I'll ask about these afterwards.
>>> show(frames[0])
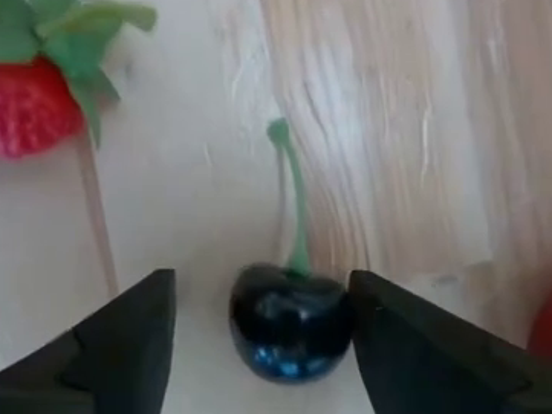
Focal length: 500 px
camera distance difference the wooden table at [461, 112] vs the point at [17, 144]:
0.035 metres
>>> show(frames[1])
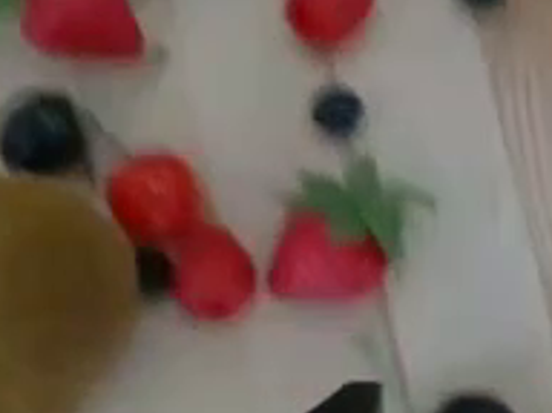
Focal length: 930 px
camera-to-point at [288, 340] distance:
0.269 metres
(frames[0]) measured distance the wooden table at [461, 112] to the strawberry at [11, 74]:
0.097 metres
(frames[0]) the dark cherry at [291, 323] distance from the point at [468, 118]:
0.064 metres
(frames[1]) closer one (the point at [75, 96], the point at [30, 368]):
the point at [30, 368]
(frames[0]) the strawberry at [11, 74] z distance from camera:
0.080 metres
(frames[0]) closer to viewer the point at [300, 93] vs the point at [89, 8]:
the point at [89, 8]
